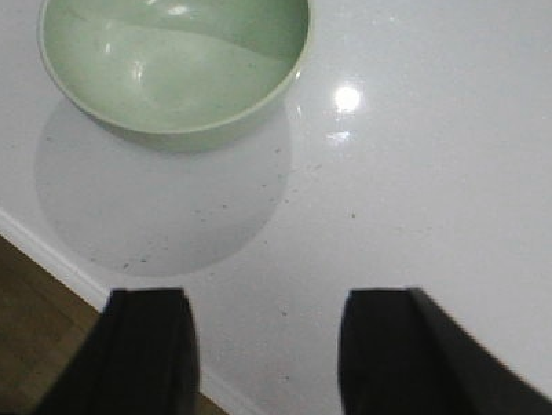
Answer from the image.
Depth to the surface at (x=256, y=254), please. approx. 33.9 cm
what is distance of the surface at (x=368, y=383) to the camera approx. 9.1 cm
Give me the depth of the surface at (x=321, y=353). approx. 32.1 cm
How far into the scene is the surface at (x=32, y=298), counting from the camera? approx. 109.0 cm
